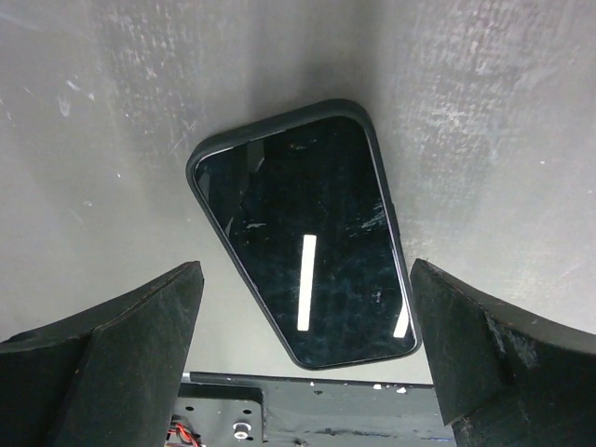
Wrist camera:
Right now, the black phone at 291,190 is thirty-three millimetres from the gripper tips.
